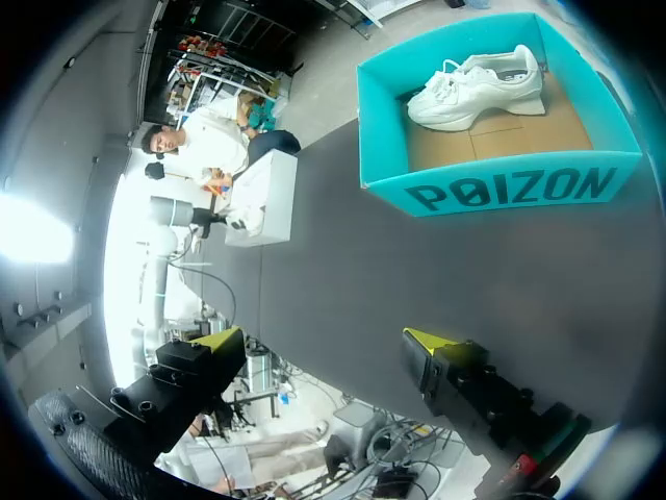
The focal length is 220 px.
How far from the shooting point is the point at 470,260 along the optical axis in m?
0.297

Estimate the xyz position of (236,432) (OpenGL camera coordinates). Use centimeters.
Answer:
(-156.8, -317.7, -266.8)

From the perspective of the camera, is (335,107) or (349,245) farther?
(335,107)

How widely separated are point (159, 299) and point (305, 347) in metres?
0.541

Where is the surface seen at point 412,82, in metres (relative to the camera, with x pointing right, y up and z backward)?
(0.181, 0.354, -0.330)

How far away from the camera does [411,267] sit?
0.380 m

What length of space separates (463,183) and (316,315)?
1.502ft

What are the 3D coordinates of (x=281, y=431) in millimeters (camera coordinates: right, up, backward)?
(-522, -2118, -1928)

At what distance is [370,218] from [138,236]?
4.713 metres

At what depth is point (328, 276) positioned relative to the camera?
0.539m

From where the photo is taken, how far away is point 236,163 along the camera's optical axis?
141.6cm

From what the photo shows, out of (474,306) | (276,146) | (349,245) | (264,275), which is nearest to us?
(474,306)

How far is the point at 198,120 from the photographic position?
108.6 cm

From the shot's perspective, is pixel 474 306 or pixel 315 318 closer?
pixel 474 306

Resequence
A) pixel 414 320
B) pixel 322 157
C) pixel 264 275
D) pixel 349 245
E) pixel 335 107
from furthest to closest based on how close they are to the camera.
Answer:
pixel 335 107
pixel 264 275
pixel 322 157
pixel 349 245
pixel 414 320

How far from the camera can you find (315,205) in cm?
60.3

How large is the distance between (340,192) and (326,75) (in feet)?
8.104

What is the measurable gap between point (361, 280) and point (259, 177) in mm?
580

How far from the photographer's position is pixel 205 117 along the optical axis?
1103 mm

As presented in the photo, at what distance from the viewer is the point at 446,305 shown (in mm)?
320

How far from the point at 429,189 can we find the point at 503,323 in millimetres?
235

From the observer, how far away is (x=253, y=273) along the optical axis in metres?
0.867

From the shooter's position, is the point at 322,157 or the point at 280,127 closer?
the point at 322,157
